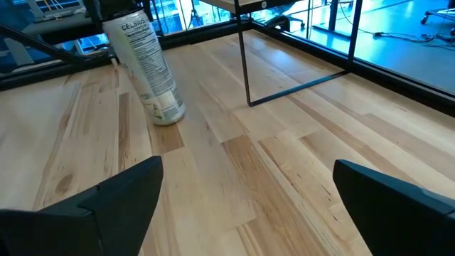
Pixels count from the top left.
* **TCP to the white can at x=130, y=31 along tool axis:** 8.1 inches.
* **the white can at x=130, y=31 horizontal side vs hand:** Left.
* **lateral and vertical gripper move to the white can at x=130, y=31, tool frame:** 5.3 inches left, then 2.7 inches up.
